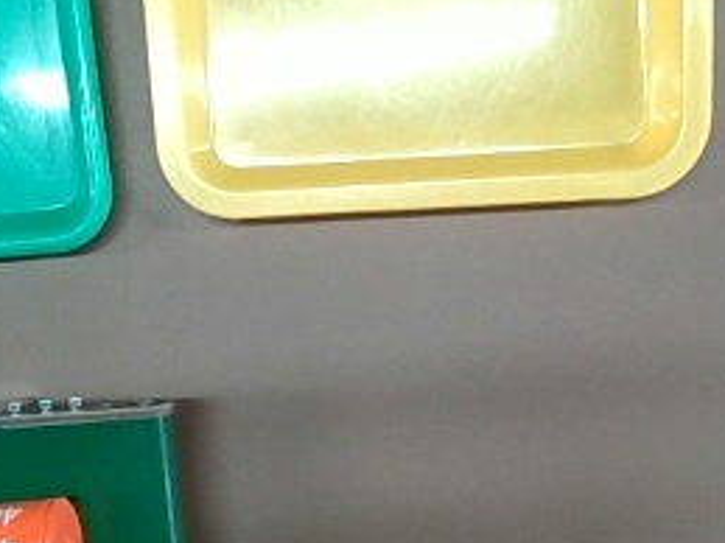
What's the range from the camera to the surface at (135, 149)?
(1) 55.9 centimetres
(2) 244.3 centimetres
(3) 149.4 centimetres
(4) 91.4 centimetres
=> 1
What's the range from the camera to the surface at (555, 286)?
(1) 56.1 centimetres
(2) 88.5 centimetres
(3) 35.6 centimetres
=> 1
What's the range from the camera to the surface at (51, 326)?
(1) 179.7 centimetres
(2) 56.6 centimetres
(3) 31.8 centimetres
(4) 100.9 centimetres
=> 2
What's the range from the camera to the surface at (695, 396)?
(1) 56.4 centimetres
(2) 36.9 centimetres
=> 1
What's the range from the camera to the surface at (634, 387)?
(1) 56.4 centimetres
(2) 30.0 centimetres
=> 1
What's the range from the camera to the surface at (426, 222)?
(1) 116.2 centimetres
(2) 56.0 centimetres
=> 2
